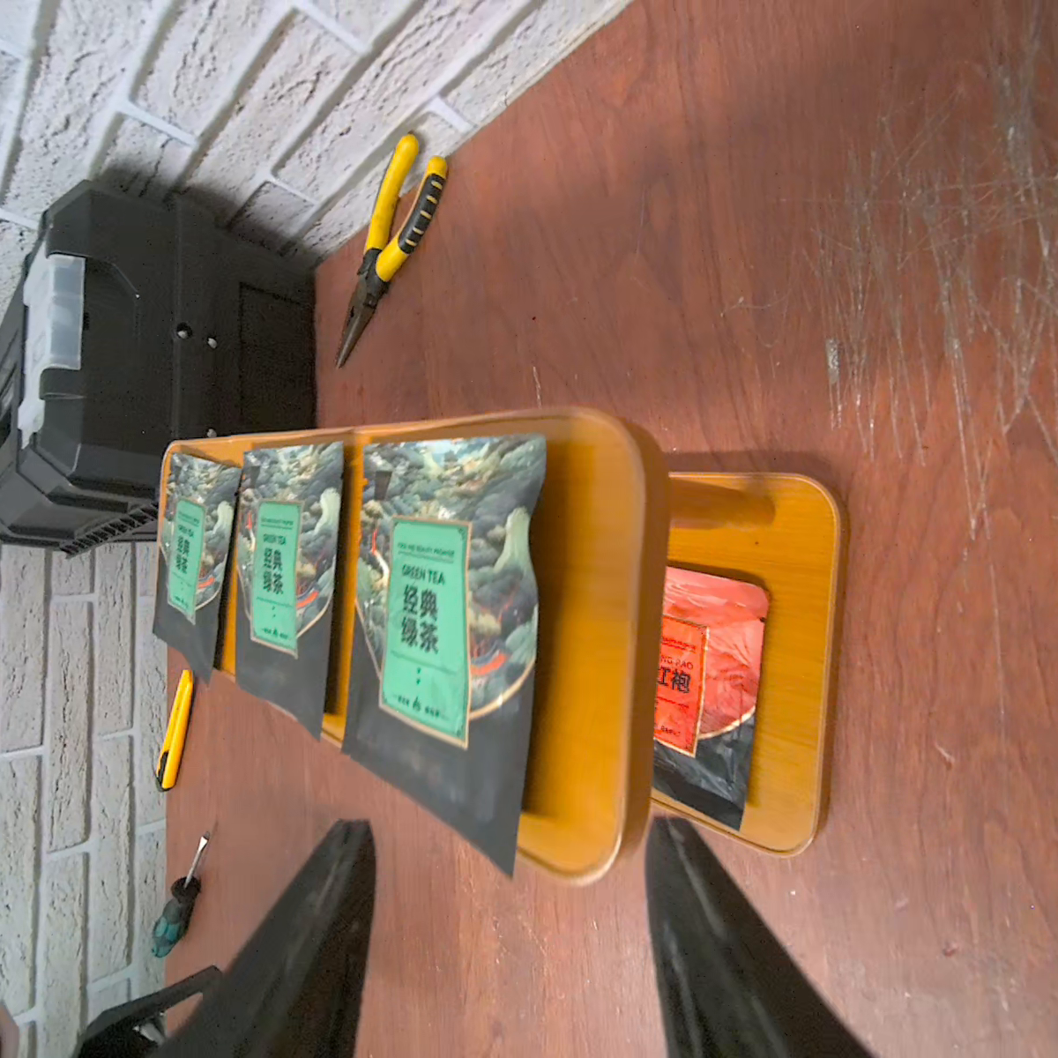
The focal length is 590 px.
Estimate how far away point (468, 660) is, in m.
0.148
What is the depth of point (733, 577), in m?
0.243
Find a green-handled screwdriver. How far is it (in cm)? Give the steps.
Location: (174, 920)
Endpoints: (157, 957), (209, 837)
Size in the image = √((209 − 157)² + (957 − 837)²) = 131 px
True size ≈ 13.8 cm
Depth = focal length × true size ÷ size in the image = 590 × 13.8 ÷ 131 = 62.2 cm
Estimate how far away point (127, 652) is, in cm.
76.8
